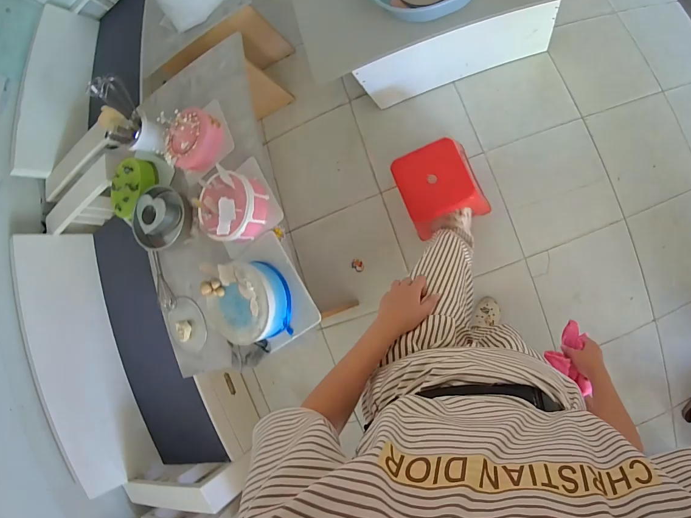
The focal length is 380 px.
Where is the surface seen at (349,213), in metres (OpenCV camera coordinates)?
(0.015, -0.172, 1.407)

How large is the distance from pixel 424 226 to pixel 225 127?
0.683 metres

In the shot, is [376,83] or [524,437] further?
[376,83]

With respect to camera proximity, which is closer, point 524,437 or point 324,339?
point 524,437

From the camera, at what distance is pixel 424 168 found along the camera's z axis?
1.057m

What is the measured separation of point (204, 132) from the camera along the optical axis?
3.213 ft

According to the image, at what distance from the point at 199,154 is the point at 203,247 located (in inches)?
10.47

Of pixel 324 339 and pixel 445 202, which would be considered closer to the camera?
pixel 445 202

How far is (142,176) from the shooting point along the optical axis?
1080 mm

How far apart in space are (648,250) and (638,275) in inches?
4.14

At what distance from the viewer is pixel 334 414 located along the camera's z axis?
431mm

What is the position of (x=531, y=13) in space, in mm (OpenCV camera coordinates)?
(534, -756, 856)

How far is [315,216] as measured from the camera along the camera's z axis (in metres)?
1.455

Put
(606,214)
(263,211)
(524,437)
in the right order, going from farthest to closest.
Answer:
(606,214)
(263,211)
(524,437)

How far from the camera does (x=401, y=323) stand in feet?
1.740

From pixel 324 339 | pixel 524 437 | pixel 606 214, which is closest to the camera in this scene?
pixel 524 437

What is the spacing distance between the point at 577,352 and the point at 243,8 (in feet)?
4.598

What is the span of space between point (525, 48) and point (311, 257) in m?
1.129

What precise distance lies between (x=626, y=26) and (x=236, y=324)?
5.684 feet

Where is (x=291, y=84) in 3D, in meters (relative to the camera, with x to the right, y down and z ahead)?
(-0.259, -0.753, 1.504)

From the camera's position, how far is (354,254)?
139.7 cm

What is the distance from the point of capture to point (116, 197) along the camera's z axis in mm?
1098

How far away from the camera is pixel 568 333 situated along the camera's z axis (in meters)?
0.635
